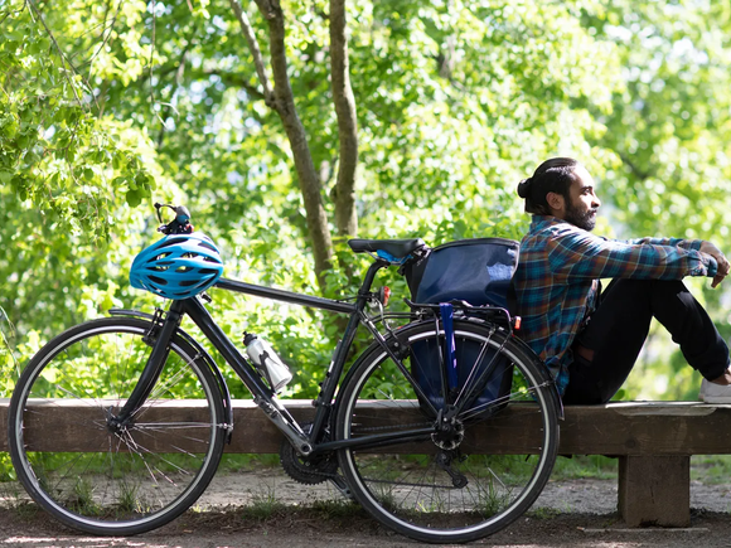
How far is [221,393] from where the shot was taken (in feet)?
22.6

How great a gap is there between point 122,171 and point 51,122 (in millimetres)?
341

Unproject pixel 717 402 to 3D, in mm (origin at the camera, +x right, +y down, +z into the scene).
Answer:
(1340, 489, 7176)

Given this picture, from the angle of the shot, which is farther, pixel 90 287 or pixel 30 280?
pixel 30 280

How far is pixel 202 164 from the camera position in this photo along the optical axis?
61.9 feet

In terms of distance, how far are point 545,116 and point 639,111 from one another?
40.0 ft

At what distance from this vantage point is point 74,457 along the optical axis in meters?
7.60

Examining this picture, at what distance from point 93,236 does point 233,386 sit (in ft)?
8.33

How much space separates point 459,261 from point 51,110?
1828 mm

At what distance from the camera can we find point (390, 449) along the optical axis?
698 centimetres

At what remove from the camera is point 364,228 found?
1402 centimetres

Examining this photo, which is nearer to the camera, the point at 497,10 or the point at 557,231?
the point at 557,231

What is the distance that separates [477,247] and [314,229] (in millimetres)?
5908

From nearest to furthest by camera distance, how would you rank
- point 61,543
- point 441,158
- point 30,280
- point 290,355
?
1. point 61,543
2. point 290,355
3. point 441,158
4. point 30,280

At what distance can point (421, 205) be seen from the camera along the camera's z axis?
1604cm

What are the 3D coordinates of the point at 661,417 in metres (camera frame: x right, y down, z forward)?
(1.11, 0.54, 7.09)

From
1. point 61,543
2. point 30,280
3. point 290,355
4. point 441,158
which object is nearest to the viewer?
point 61,543

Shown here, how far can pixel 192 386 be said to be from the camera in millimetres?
8357

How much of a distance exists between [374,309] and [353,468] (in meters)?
0.75

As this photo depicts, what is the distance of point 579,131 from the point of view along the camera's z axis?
20293mm

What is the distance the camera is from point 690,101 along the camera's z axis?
2985cm

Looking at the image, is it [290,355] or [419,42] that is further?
[419,42]

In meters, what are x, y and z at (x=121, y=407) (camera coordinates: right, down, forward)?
(-0.89, 0.49, 6.96)
